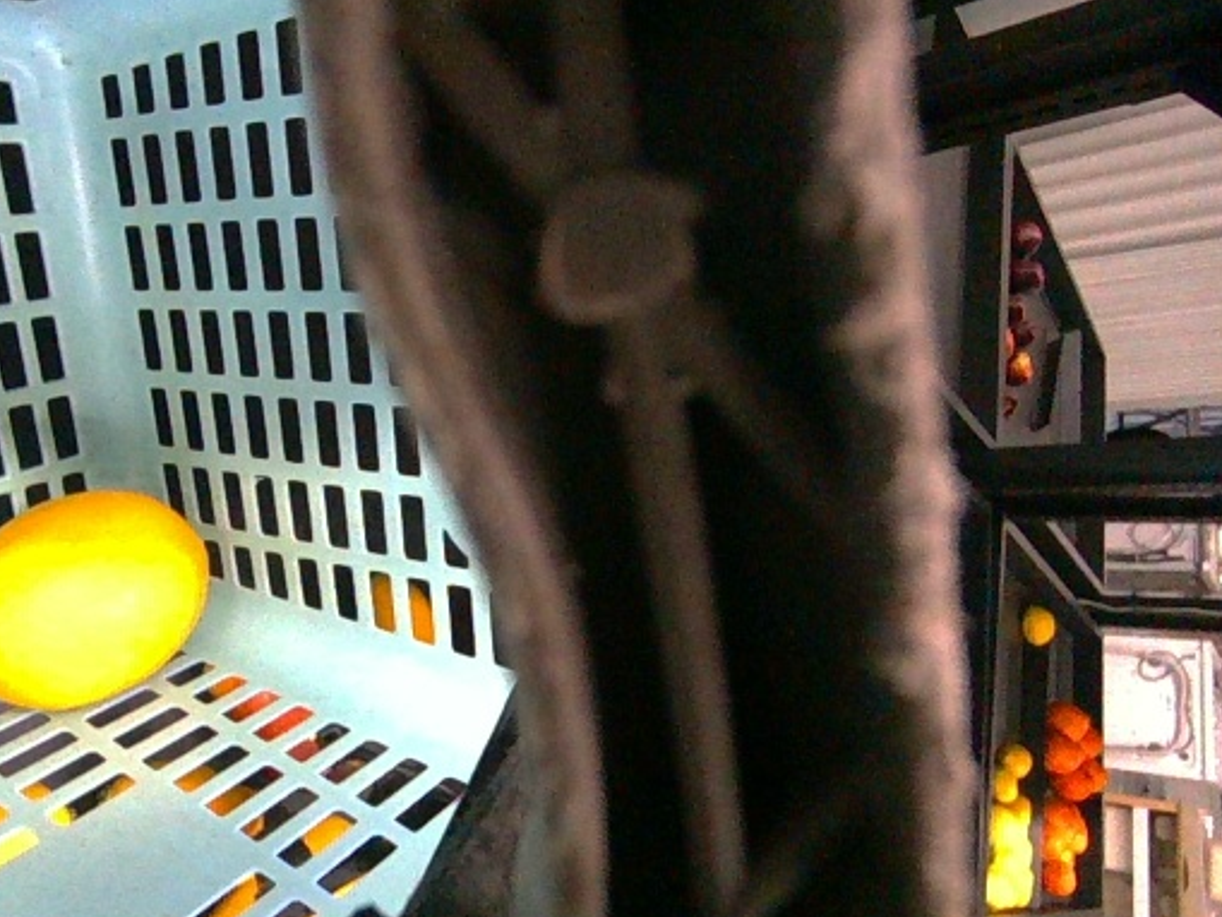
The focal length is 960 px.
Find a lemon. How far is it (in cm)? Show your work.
Position in the image: (75, 596)
Endpoints: (2, 526), (152, 675)
Size in pixels = √((152 − 2)² + (675 − 526)²) = 211 px
Physical size ≈ 6.6 cm
Distance = focal length × physical size ÷ size in pixels = 960 × 6.6 ÷ 211 = 30.0 cm
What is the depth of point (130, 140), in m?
0.295
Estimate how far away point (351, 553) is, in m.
0.309
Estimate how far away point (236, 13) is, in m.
0.257
